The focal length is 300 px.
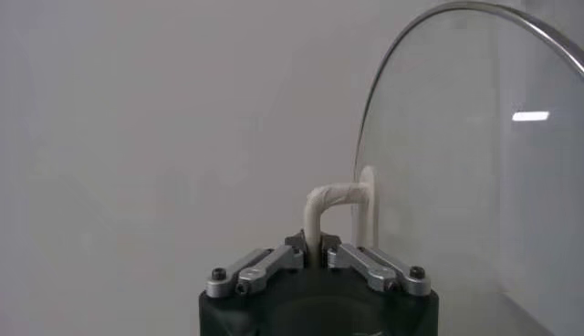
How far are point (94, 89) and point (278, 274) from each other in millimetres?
605

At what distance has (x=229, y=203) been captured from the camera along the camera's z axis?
0.582 m

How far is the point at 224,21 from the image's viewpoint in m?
0.559

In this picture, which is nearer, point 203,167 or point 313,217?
point 313,217

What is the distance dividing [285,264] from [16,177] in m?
0.703

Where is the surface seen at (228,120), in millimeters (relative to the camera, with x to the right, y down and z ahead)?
(-120, -98, 571)

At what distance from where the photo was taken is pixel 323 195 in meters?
0.220

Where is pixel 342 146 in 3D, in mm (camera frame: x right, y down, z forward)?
(94, -49, 562)

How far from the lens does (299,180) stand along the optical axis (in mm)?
571

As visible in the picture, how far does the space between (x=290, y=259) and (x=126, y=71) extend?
1.849ft

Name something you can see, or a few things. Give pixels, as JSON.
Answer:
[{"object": "lid", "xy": [456, 164]}]

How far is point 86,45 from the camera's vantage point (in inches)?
22.89

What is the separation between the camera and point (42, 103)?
1.956ft

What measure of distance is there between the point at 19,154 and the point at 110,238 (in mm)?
252

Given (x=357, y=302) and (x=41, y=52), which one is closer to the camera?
(x=357, y=302)

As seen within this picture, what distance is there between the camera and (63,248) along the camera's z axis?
0.613 meters

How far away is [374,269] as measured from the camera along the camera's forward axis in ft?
0.532

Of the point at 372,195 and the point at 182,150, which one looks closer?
the point at 372,195
